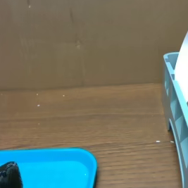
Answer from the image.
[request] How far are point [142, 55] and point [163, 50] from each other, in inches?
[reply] I'd say 2.2 inches.
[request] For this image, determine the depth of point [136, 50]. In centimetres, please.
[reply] 58.6 centimetres from the camera.
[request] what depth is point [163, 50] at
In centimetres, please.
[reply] Approximately 57.4 centimetres.
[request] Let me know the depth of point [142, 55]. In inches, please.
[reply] 23.1 inches, roughly.
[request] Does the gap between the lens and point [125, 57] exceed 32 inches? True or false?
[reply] False.
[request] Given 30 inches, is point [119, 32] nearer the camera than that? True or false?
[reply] True.
